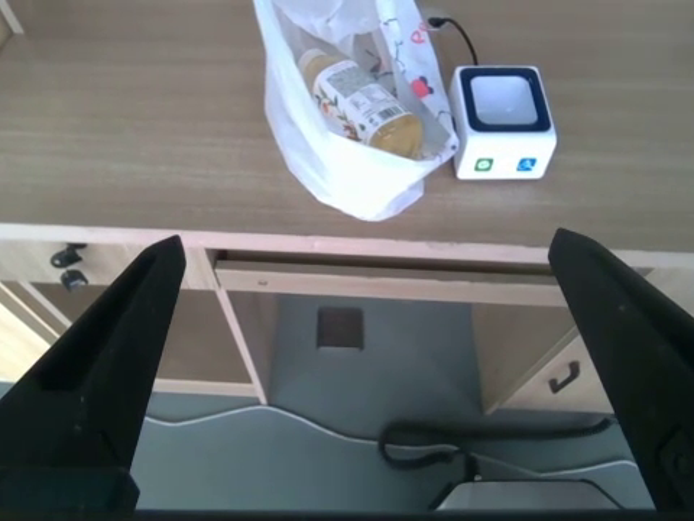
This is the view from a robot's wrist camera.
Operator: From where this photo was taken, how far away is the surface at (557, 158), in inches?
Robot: Looks like 22 in.
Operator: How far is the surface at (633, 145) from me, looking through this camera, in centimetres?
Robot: 57 cm, roughly.
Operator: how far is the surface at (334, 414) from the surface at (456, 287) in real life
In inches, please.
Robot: The distance is about 25 in.
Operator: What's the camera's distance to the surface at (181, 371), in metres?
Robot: Around 0.99 m.
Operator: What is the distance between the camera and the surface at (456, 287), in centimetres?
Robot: I'd say 58 cm.
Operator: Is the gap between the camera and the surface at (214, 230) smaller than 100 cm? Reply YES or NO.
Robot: YES
